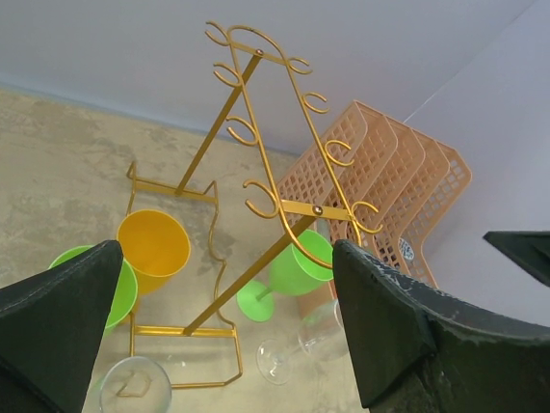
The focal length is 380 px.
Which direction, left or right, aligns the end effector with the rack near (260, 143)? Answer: right
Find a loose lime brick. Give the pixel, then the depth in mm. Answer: no loose lime brick visible
